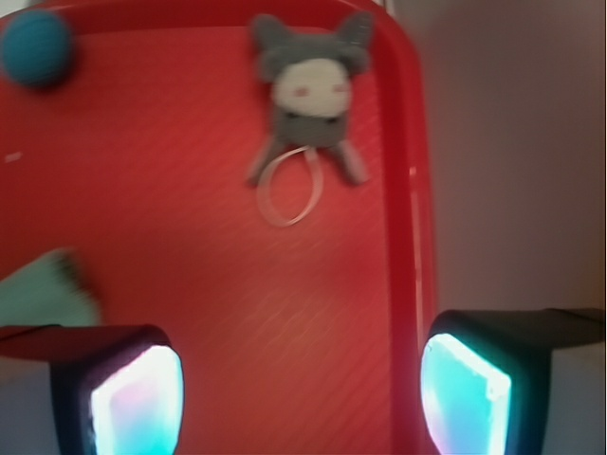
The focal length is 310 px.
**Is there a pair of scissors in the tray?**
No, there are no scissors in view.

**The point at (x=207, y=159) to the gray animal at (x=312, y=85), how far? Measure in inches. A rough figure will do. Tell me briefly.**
About 3 inches, straight-line.

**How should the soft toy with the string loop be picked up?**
Gently, by its body.

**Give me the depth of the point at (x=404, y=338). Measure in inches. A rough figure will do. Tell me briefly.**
The depth is 7 inches.

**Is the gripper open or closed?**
The gripper is open.

